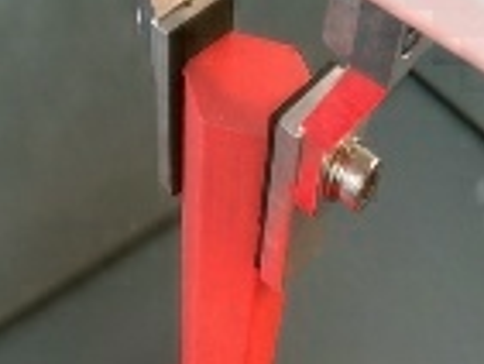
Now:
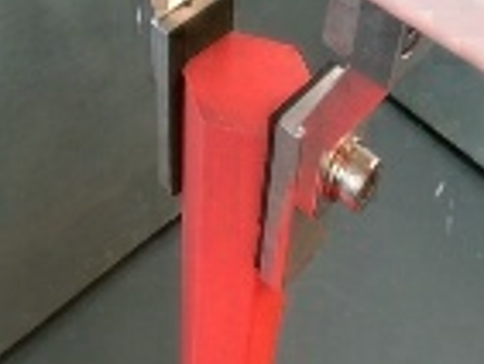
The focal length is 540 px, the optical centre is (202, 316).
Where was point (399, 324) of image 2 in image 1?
[423, 326]
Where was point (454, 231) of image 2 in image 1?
out of view
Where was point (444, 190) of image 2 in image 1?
out of view
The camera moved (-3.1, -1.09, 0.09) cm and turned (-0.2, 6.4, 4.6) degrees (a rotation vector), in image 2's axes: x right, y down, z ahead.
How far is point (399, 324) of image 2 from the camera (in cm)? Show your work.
In image 1: (423, 326)
Lens distortion: small
Corrected for the turn = (423, 326) rotated by (0.2, -6.4, -4.6) degrees = (355, 309)
Shift in x = 355 − 399 = -44 px
Pixels from centre = 355 − 202 = 153 px
Depth = (focal length × move right − pixels from centre × move ahead) ÷ shift = (540 × (-3.1) − 153 × 0.09) ÷ (-44) = (-1674 − 13.77) ÷ (-44) = -1687.77 ÷ (-44) = 38.4 cm
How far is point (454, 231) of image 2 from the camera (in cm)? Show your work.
In image 1: out of view, so can't triangulate
Estimated depth ≈ 43.0 cm
